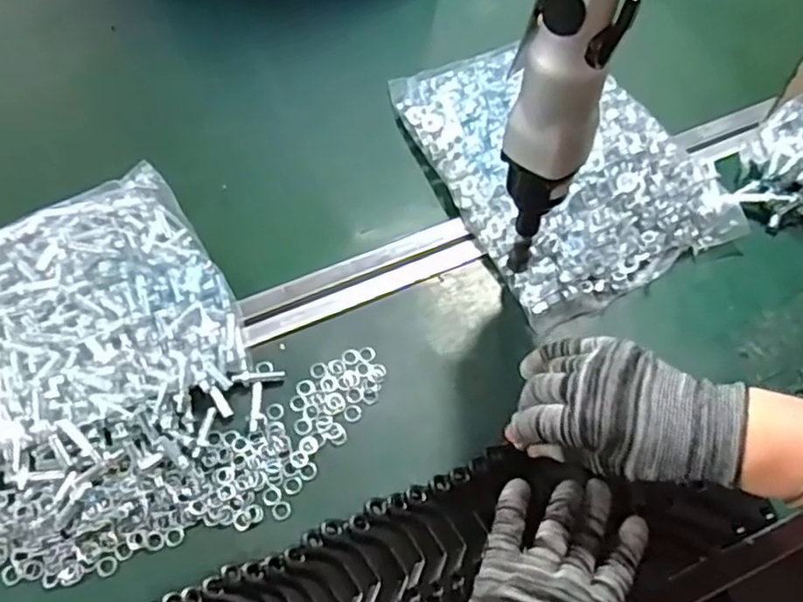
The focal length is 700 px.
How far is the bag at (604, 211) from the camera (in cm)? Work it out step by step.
Opposite edges: (492, 50), (645, 285)
Actual span ~ 23.9 cm
Span in pixels = sqrt((645 - 492)**2 + (285 - 50)**2) = 280 px
Distance = focal length * actual span / span in pixels = 700 * 23.9 / 280 = 59.8 cm
